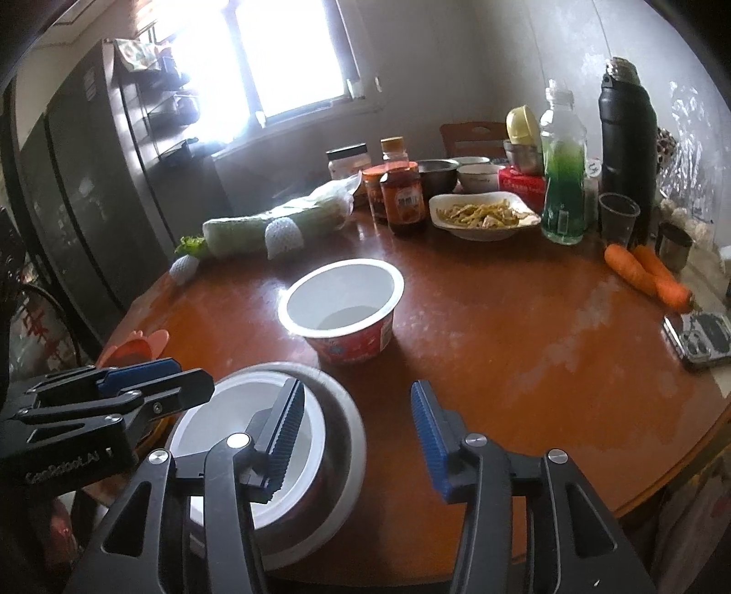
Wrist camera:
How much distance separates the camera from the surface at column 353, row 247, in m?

around 0.434 m

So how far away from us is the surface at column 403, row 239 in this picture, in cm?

around 41.9 cm

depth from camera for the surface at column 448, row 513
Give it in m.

around 0.131 m

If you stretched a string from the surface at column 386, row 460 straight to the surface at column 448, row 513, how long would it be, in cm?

around 5.7 cm

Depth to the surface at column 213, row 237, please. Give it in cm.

around 48.0 cm

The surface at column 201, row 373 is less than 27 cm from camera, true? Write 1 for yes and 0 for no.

1

